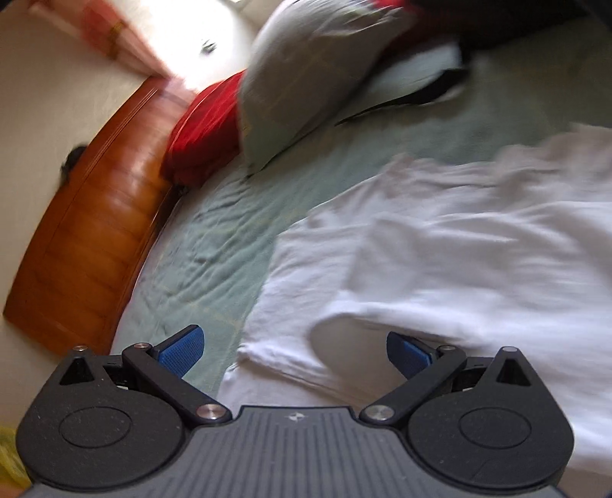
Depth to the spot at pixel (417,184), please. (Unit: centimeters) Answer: It's roughly 22.6 centimeters from the lens.
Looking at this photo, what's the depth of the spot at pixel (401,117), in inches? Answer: Roughly 11.7 inches from the viewpoint.
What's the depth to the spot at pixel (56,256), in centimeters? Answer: It's about 88.3 centimeters away.
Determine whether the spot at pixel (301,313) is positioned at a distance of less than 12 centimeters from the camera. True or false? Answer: False.
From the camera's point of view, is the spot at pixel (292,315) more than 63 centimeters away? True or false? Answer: False.
